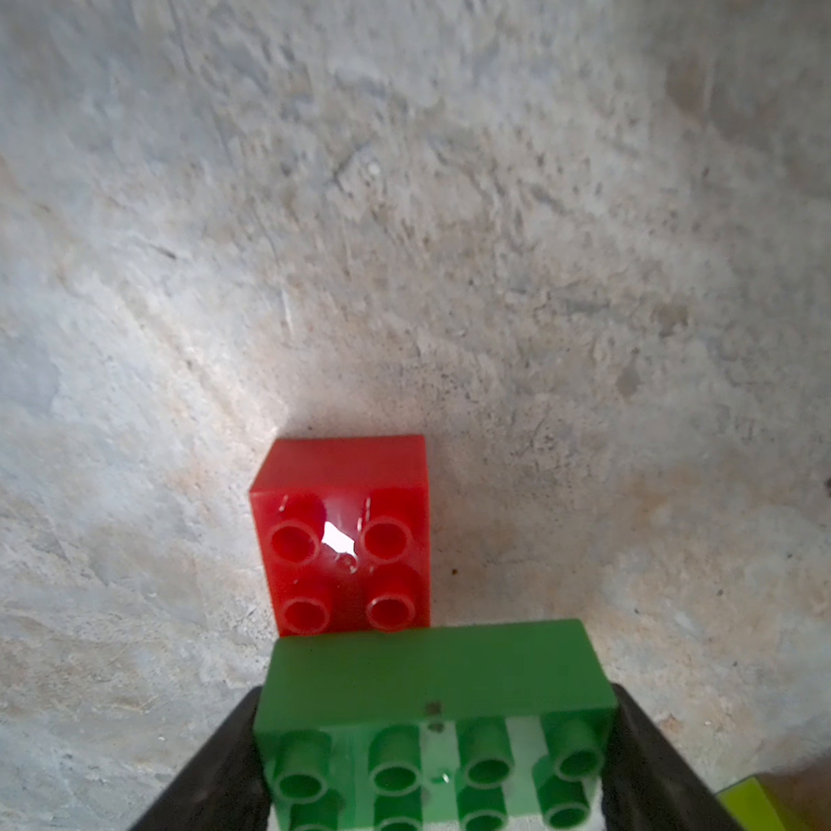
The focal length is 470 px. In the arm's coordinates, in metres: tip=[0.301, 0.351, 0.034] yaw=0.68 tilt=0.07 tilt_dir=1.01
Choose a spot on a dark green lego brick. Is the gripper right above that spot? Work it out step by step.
Dark green lego brick: pixel (434, 683)
Spot straight below the gripper: (430, 704)
Error right in the image ~ -0.001 m
Error up in the image ~ 0.015 m
Image right, in the arm's axes = (cos(yaw), sin(yaw)) = (cos(0.68), sin(0.68)) = (0.778, 0.629)
Image up, in the arm's axes = (-sin(yaw), cos(yaw)) = (-0.629, 0.778)
Move = error right * image right + error up * image up = -0.001 * (0.778, 0.629) + 0.015 * (-0.629, 0.778) = (-0.010, 0.011) m
New position = tip + move = (0.301, 0.351) + (-0.010, 0.011) = (0.291, 0.362) m
Distance to move = sqrt((-0.010)**2 + 0.011**2) = 0.015 m
Lined up (within 0.02 m)? 0.015 < 0.02, so yes
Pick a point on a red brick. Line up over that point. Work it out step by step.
Red brick: pixel (350, 533)
Spot straight below the gripper: (430, 704)
Error right in the image ~ -0.015 m
Error up in the image ~ 0.038 m
Image right, in the arm's axes = (cos(yaw), sin(yaw)) = (cos(0.68), sin(0.68)) = (0.778, 0.629)
Image up, in the arm's axes = (-sin(yaw), cos(yaw)) = (-0.629, 0.778)
Move = error right * image right + error up * image up = -0.015 * (0.778, 0.629) + 0.038 * (-0.629, 0.778) = (-0.036, 0.020) m
New position = tip + move = (0.301, 0.351) + (-0.036, 0.020) = (0.265, 0.371) m
Distance to move = sqrt((-0.036)**2 + 0.020**2) = 0.041 m
Lined up to begin with (within 0.02 m)? 0.041 >= 0.02, so no
